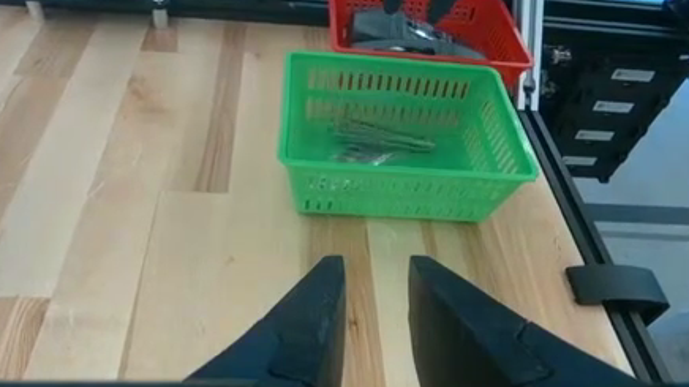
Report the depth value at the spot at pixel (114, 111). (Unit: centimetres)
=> 37.5 cm.
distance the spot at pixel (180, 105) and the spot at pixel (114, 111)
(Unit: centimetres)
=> 4.8 cm.
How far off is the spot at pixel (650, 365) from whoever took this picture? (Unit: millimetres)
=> 291 mm.
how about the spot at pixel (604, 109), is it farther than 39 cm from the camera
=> Yep.
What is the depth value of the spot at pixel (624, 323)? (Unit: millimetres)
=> 308 mm.
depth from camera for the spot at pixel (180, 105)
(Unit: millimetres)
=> 390 mm.
